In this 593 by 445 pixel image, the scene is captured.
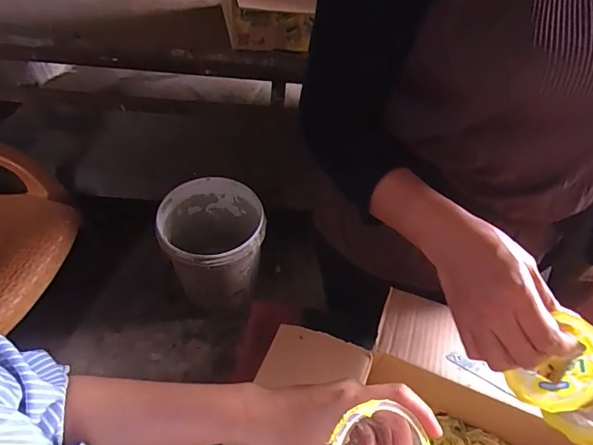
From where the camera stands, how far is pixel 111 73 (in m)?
1.76

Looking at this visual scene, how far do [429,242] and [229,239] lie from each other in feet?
3.66

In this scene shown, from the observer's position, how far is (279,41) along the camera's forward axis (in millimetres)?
971

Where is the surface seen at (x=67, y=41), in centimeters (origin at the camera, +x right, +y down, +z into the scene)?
(-52.6, -41.7, 96.1)

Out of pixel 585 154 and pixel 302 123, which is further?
pixel 302 123

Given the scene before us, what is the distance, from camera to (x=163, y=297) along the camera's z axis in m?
1.40

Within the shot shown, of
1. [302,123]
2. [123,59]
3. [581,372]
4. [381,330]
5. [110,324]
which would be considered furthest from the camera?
[110,324]

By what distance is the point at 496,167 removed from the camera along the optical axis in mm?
425

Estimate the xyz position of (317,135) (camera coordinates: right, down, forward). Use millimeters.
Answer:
(60, -247, 1143)

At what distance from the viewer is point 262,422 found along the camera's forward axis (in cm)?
29.1

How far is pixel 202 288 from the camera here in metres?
1.39

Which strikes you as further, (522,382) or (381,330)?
(381,330)

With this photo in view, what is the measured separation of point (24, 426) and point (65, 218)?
108.7cm

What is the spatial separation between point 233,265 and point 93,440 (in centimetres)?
83.9

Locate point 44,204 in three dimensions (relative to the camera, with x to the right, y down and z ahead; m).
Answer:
(-0.731, -0.052, 1.216)

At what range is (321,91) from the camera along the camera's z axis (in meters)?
1.03

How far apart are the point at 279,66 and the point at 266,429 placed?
2.909ft

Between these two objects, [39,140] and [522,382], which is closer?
[522,382]

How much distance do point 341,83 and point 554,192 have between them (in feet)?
2.24

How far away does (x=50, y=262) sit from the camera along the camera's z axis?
3.716 feet

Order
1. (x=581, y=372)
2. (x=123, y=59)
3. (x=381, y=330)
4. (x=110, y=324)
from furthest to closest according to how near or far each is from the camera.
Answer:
(x=110, y=324) → (x=123, y=59) → (x=381, y=330) → (x=581, y=372)

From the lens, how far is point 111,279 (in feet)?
4.60

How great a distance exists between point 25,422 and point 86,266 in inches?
49.96
